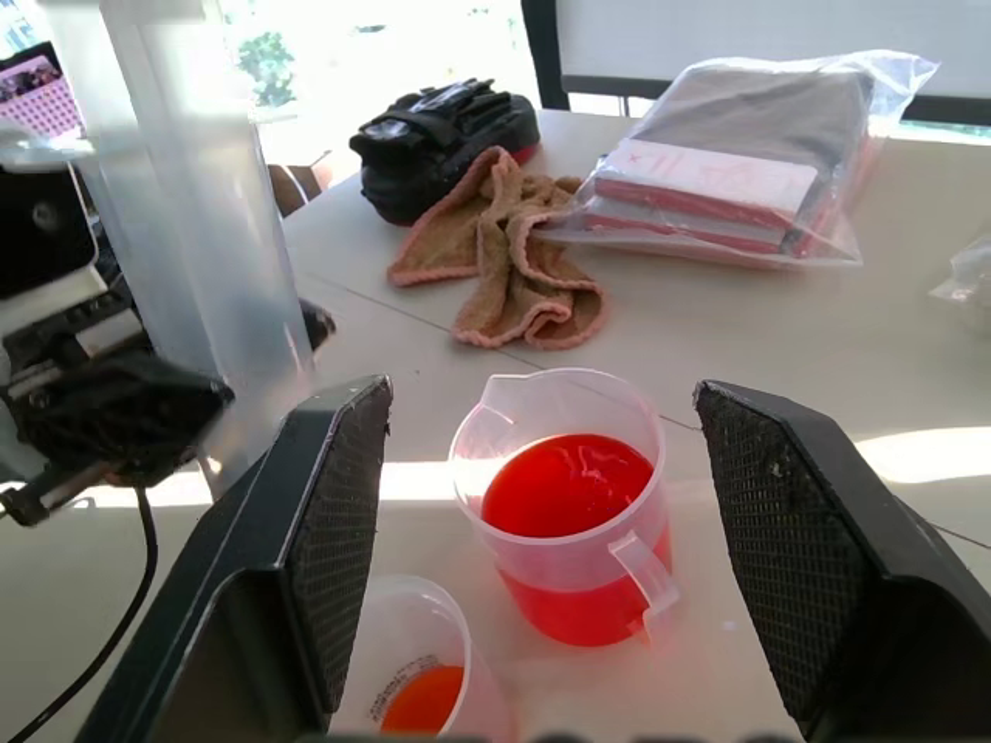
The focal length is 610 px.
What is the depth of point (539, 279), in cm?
49.8
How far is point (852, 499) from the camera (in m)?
0.063
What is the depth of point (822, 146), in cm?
47.3
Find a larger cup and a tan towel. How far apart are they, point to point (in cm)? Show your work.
Larger cup: pixel (590, 587), depth ≈ 25.2 cm
Tan towel: pixel (531, 294), depth ≈ 49.5 cm
Gap in the image plane ≈ 15.1 cm
Depth gap = 49.5 − 25.2 = 24.3 cm
Distance = √(gap in the image plane² + depth gap²) = √(15.1² + 24.3²) = 28.6 cm
